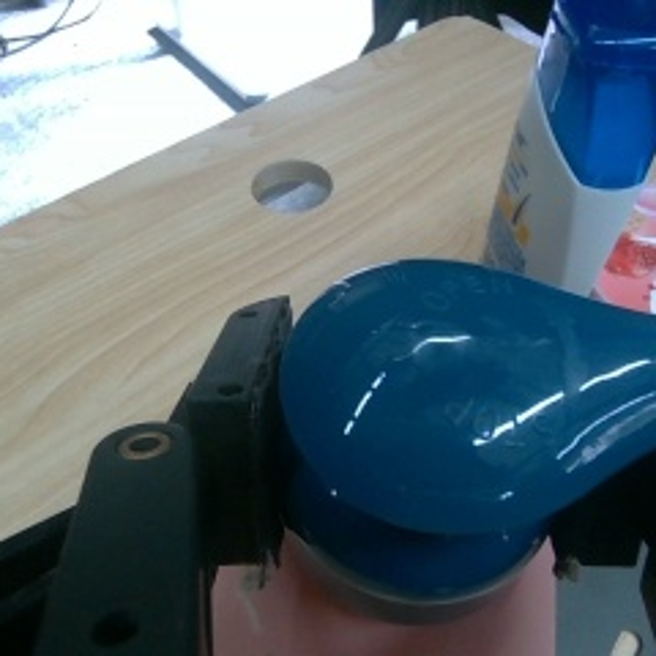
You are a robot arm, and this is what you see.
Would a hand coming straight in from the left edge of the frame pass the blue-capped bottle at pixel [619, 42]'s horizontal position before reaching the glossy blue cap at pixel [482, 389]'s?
no
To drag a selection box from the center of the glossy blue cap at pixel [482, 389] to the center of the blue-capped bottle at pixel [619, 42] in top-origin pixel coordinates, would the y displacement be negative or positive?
negative
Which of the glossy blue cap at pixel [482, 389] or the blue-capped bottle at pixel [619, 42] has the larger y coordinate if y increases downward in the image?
the glossy blue cap
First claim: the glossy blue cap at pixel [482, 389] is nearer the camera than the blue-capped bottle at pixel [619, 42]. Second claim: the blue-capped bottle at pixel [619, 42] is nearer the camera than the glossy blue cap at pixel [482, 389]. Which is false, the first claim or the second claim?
the second claim
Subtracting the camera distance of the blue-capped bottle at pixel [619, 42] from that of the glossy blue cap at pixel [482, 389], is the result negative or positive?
negative
